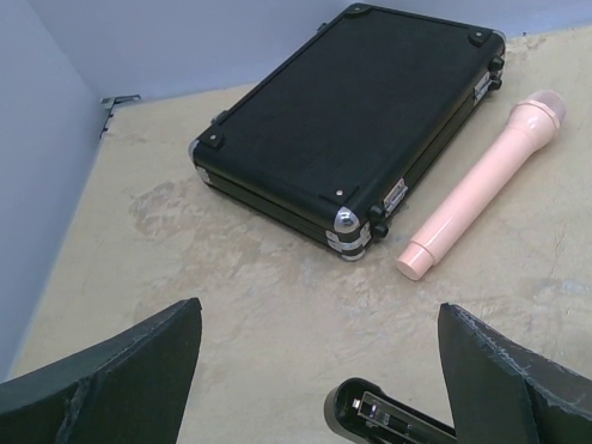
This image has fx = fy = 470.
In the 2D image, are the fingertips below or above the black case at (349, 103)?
In the 2D image, the fingertips are below the black case at (349, 103).

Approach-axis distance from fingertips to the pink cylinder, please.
The axial distance from the jaws to the pink cylinder is 0.229m.

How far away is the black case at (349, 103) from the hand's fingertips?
The Euclidean distance from the gripper fingertips to the black case is 0.345m.

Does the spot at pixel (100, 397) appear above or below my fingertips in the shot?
In the shot, the spot at pixel (100, 397) is below the fingertips.

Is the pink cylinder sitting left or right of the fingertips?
Measured against the claw, the pink cylinder lies right.

